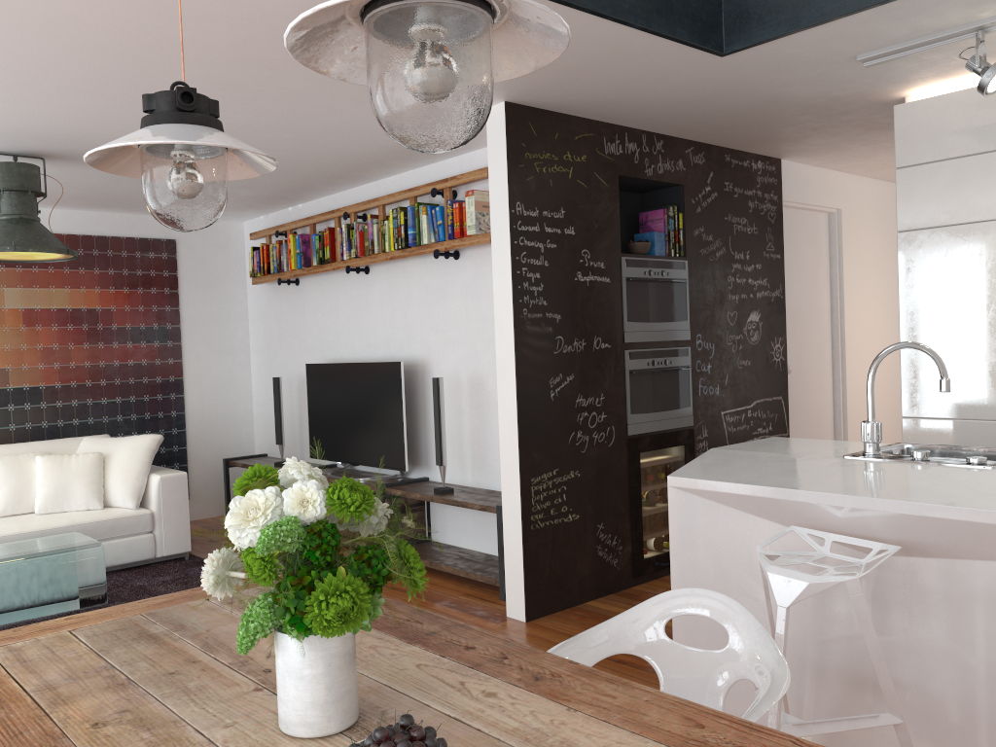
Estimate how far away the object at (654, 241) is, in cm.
495.1
